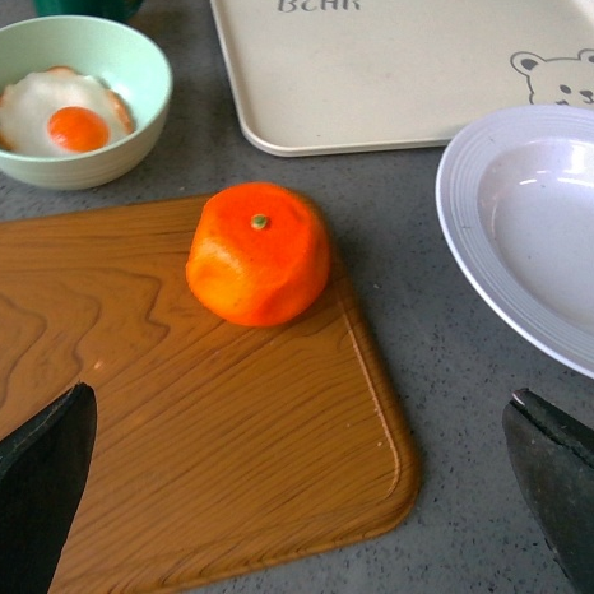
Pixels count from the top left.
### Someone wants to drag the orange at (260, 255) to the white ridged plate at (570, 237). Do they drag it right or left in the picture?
right

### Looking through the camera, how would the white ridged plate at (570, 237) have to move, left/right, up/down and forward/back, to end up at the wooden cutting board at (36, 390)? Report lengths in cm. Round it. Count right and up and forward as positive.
-31, -8, -8

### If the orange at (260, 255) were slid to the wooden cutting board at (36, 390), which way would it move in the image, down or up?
down

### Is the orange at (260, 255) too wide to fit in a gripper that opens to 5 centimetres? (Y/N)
Y.

